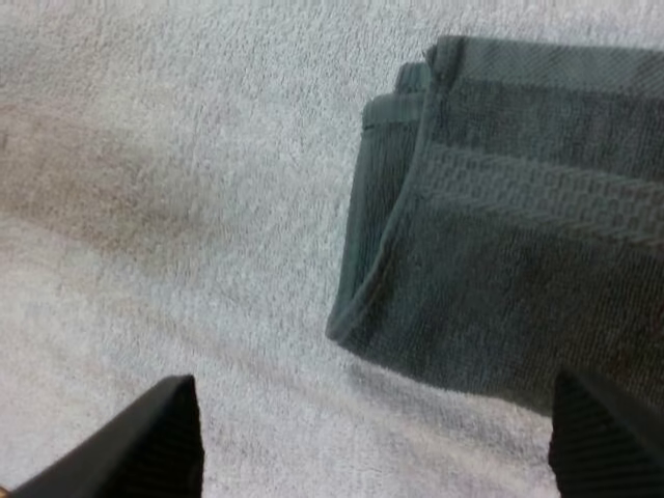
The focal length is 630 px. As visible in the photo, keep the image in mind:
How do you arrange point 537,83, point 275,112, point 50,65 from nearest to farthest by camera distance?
point 537,83 < point 275,112 < point 50,65

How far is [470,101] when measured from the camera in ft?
0.96

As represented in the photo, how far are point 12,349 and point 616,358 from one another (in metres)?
0.38

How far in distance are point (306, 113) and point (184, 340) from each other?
15.0 cm

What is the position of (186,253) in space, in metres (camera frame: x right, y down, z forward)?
(-0.091, -0.003, 0.375)

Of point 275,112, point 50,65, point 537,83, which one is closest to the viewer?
point 537,83

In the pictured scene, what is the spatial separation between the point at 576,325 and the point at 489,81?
0.12 m

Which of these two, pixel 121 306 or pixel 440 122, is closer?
pixel 440 122

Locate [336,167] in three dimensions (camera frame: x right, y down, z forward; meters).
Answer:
(-0.002, -0.049, 0.337)

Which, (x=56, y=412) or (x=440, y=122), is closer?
(x=440, y=122)

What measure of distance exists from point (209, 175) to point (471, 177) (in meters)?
0.16

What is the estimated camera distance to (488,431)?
29.5 cm

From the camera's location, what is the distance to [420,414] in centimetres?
30.9

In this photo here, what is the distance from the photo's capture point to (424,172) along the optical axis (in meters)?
0.31

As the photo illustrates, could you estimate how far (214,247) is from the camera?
0.37 metres

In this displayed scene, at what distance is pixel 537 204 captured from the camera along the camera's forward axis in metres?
0.28

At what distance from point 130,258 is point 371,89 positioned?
182 mm

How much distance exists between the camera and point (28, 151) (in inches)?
17.14

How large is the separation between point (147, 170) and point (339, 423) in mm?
193

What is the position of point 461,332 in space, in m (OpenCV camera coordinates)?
(0.056, 0.034, 0.289)

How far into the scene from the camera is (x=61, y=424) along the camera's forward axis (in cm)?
41.2

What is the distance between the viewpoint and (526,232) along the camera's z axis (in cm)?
27.9

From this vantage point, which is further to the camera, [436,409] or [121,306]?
[121,306]
